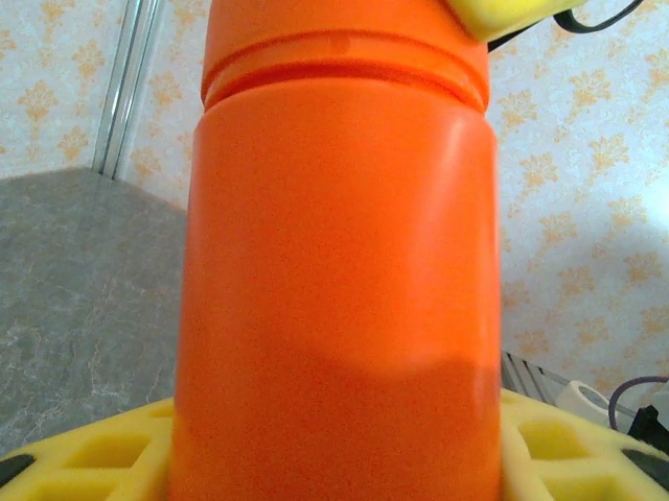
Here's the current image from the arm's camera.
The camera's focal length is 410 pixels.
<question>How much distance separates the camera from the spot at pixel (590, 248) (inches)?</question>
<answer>Approximately 24.5 in.</answer>
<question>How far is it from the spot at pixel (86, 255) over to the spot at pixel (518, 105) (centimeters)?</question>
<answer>About 58.7 cm, straight-line.</answer>
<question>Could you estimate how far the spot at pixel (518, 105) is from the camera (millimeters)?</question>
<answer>576 mm from the camera.</answer>
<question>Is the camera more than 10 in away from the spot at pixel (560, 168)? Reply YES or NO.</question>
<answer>YES</answer>
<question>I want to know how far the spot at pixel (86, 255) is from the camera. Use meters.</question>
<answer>Somewhere near 0.444 m.</answer>
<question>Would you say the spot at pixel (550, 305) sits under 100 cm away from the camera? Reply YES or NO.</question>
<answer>YES</answer>
